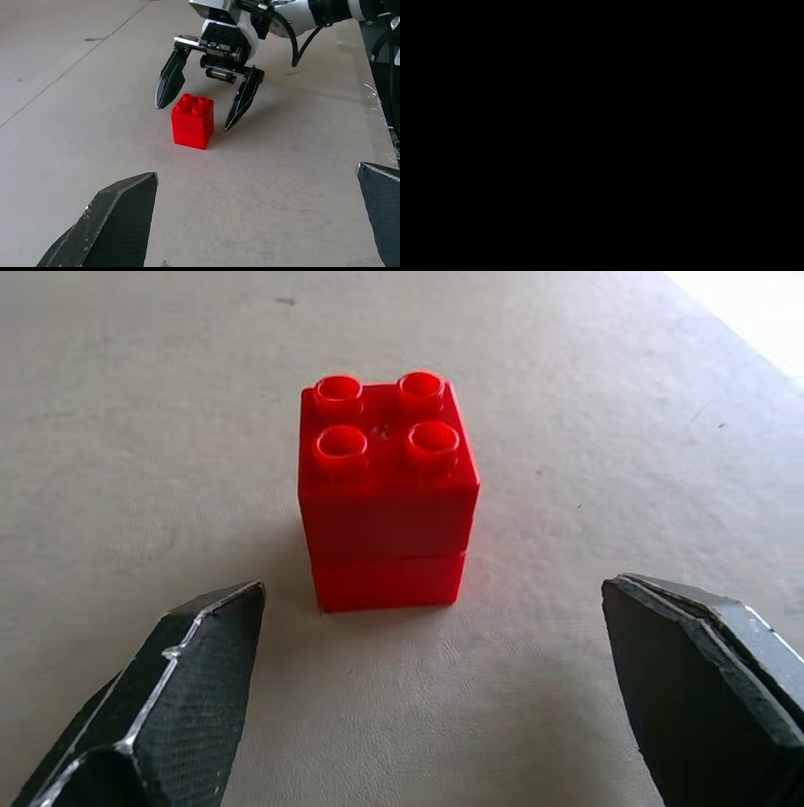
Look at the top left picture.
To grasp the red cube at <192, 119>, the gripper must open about 1.6 in.
